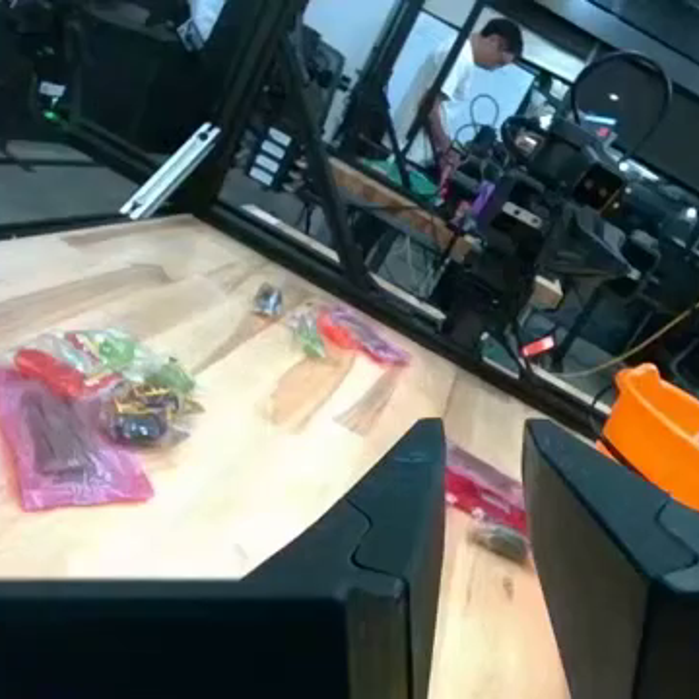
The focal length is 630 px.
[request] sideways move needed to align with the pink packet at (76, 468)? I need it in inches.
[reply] 7.6 in left
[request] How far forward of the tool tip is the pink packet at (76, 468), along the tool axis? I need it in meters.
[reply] approximately 0.178 m
